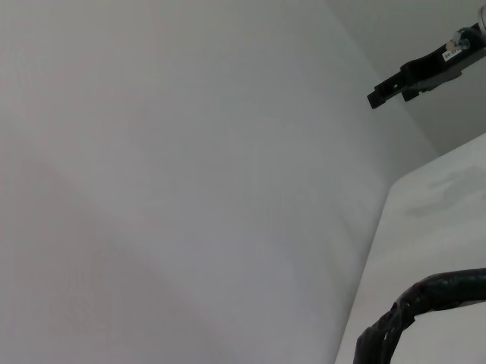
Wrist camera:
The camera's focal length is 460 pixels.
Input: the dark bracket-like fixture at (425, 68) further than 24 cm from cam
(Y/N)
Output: Y
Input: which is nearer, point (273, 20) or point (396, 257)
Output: Point (396, 257) sits closer.
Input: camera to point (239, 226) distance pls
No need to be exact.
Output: Approximately 52 cm.
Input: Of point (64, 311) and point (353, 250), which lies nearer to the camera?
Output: The nearer one is point (64, 311).
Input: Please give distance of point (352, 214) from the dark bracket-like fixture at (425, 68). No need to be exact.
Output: They're about 29 cm apart.
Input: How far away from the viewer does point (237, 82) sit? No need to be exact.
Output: Approximately 62 cm.
